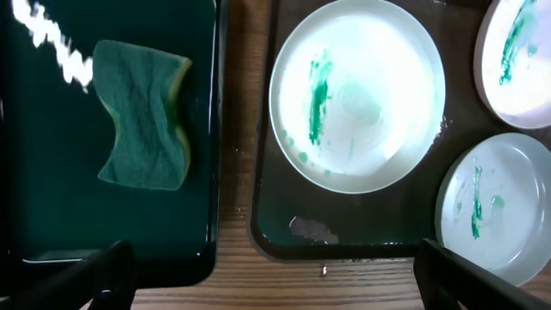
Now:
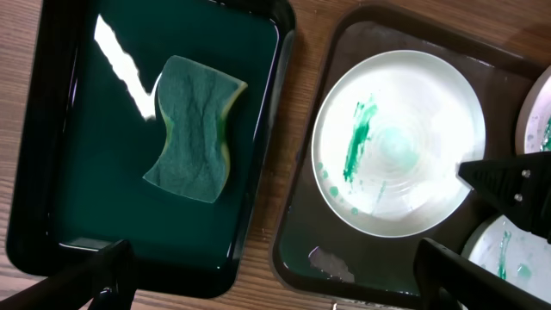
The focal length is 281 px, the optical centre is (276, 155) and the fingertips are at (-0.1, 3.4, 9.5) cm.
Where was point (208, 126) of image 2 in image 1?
[156, 110]
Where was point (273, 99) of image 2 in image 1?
[220, 71]
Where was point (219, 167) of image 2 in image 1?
[176, 151]
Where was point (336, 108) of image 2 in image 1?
[290, 71]
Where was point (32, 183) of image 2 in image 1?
out of view
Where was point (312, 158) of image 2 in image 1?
[273, 127]
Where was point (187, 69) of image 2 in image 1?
[119, 53]
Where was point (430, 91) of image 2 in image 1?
[384, 38]
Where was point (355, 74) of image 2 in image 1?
[303, 31]
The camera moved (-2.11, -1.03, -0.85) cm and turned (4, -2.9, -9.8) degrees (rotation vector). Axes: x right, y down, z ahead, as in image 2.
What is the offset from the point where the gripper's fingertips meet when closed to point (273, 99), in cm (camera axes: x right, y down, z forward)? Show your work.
Same point in image 1: (220, 71)
Lens distortion: small
Without the rotation = (220, 71) rotated by (-4, 2.9, 9.8) degrees = (249, 86)
Parallax in x = 249 - 273 = -24 px
Pixels from centre = 249 - 276 = -27 px
Depth = (focal length × move right - pixels from centre × move ahead) / parallax = (281 × (-2.11) - (-27) × (-0.85)) / (-24) = (-592.91 - 22.95) / (-24) = -615.86 / (-24) = 25.7 cm
Right of the camera = (x - centre x) × depth / focal length = (273 - 276) × 25.7 / 281 = -0.3 cm
Down from the camera = (y - centre y) × depth / focal length = (99 - 155) × 25.7 / 281 = -5.1 cm
From the fingertips = (right, down, depth) - fingertips = (-0.3, -5.1, 25.7) - (-0.1, 3.4, 9.5) = (-0.2, -8.5, 16.2) cm
Between the fingers? no
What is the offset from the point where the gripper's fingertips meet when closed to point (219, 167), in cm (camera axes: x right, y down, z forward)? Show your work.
Same point in image 1: (176, 151)
Lens distortion: small
Without the rotation = (176, 151) rotated by (-4, 2.9, 9.8) degrees = (192, 155)
Parallax in x = 192 - 219 = -27 px
Pixels from centre = 192 - 276 = -84 px
Depth = (focal length × move right - pixels from centre × move ahead) / parallax = (281 × (-2.11) - (-84) × (-0.85)) / (-27) = (-592.91 - 71.4) / (-27) = -664.31 / (-27) = 24.6 cm
Right of the camera = (x - centre x) × depth / focal length = (219 - 276) × 24.6 / 281 = -5.0 cm
Down from the camera = (y - centre y) × depth / focal length = (167 - 155) × 24.6 / 281 = 1.1 cm
From the fingertips = (right, down, depth) - fingertips = (-5.0, 1.1, 24.6) - (-0.1, 3.4, 9.5) = (-4.9, -2.3, 15.1) cm
Between the fingers? no
